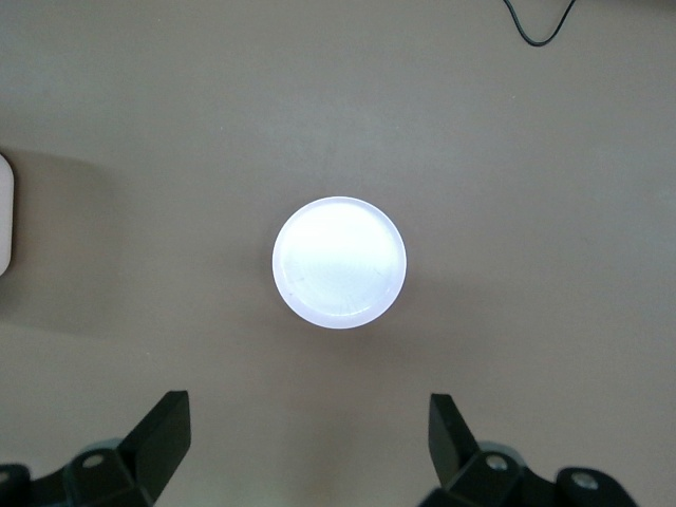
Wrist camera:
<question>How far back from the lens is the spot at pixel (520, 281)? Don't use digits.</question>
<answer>Fifty-eight centimetres.</answer>
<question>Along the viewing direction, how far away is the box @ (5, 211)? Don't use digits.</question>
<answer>Fifty-seven centimetres.</answer>
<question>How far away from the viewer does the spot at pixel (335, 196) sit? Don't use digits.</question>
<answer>Fifty-six centimetres.</answer>
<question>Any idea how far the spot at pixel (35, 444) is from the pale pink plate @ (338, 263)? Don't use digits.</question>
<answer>Fifty-six centimetres.</answer>
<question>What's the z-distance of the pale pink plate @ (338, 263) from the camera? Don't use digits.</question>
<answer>Fifty-eight centimetres.</answer>
